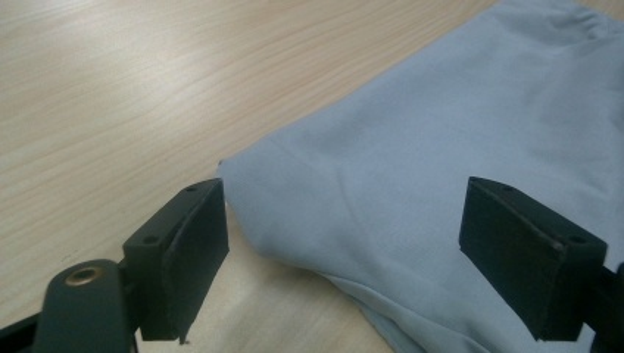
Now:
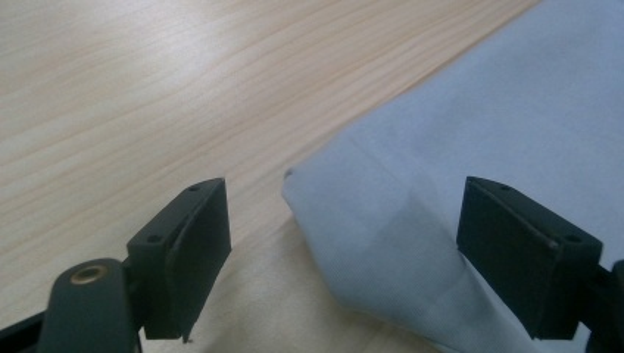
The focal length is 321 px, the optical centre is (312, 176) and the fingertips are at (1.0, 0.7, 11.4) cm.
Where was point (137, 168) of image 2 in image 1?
[110, 173]
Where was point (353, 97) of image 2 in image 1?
[288, 113]
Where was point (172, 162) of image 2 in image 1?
[139, 167]
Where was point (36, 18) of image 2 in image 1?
[27, 61]
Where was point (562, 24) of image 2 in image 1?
[459, 50]
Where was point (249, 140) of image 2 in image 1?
[201, 149]
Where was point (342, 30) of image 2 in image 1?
[283, 61]
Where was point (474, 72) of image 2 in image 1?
[381, 90]
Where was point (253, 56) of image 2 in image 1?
[208, 84]
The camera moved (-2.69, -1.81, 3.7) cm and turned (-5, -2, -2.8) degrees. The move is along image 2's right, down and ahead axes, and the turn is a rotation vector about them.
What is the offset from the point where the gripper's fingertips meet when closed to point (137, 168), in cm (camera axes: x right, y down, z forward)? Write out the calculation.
Same point in image 1: (110, 173)
Lens distortion: small
Without the rotation = (110, 173) rotated by (5, 2, 2.8) degrees = (125, 136)
Shift in y = 136 - 168 = -32 px
Pixels from centre = 136 - 176 = -40 px
Depth = (focal length * move down - pixels from centre * move ahead) / shift = (321 * (-1.81) - (-40) * 3.7) / (-32) = (-581.01 - (-148)) / (-32) = -433.01 / (-32) = 13.5 cm
Right of the camera = (x - centre x) * depth / focal length = (137 - 312) * 13.5 / 321 = -7.4 cm
Down from the camera = (y - centre y) * depth / focal length = (168 - 176) * 13.5 / 321 = -0.3 cm
Offset = (right, down, depth) - fingertips = (-7.4, -0.3, 13.5) - (1.0, 0.7, 11.4) = (-8.4, -1.0, 2.1) cm
Would the fingertips close on that exact spot? no
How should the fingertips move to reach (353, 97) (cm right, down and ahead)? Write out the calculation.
Same point in image 1: (288, 113)
Lens distortion: small
Without the rotation = (288, 113) rotated by (5, 2, 2.8) degrees = (303, 83)
Shift in x = 303 - 353 = -50 px
Pixels from centre = 303 - 312 = -9 px
Depth = (focal length * move right - pixels from centre * move ahead) / shift = (321 * (-2.69) - (-9) * 3.7) / (-50) = (-863.49 - (-33.3)) / (-50) = -830.19 / (-50) = 16.6 cm
Right of the camera = (x - centre x) * depth / focal length = (353 - 312) * 16.6 / 321 = 2.1 cm
Down from the camera = (y - centre y) * depth / focal length = (97 - 176) * 16.6 / 321 = -4.1 cm
Offset = (right, down, depth) - fingertips = (2.1, -4.1, 16.6) - (1.0, 0.7, 11.4) = (1.1, -4.8, 5.2) cm
Would the fingertips close on that exact spot? no
